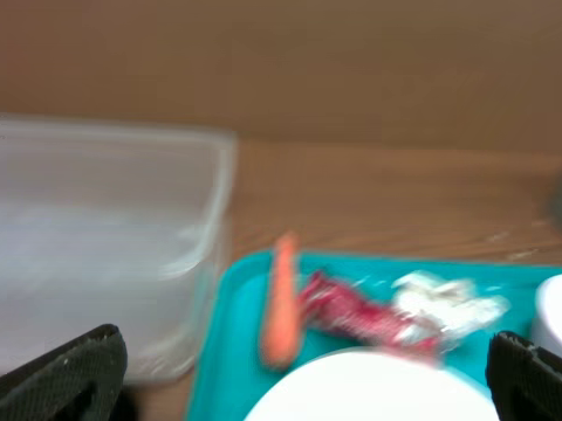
Operator: So how far away from us is point (x=518, y=302) in this picture? Give it in cm. Format: JSON
Robot: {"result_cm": 33.9}
Operator: I'm trying to tell which is farther from the camera, point (x=165, y=333) or point (x=358, y=317). Format: JSON
Robot: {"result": "point (x=358, y=317)"}
Operator: Roughly how much farther back than point (x=264, y=309) is point (x=149, y=249)? Give it in cm. Format: JSON
Robot: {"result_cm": 5.6}
